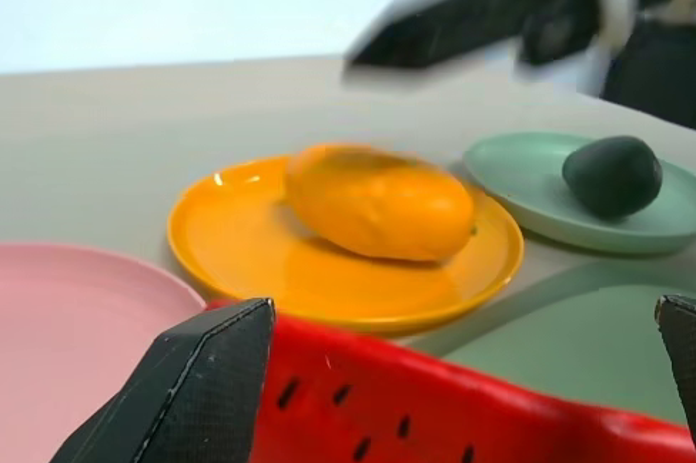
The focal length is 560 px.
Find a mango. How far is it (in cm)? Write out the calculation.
Pixel: (378, 200)
Edge pixels: (284, 180), (472, 229)
Size in pixels = √((472 − 284)² + (229 − 180)²) = 194 px
Physical size ≈ 10.3 cm
Distance from the camera = focal length × physical size ÷ size in pixels = 560 × 10.3 ÷ 194 = 29.7 cm
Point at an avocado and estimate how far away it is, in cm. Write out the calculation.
Pixel: (612, 177)
Edge pixels: (575, 198), (654, 155)
Size in pixels = √((654 − 575)² + (198 − 155)²) = 90 px
Physical size ≈ 5.8 cm
Distance from the camera = focal length × physical size ÷ size in pixels = 560 × 5.8 ÷ 90 = 36.1 cm
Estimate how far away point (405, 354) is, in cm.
13.1
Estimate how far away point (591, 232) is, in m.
0.339
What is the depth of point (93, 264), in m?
0.255
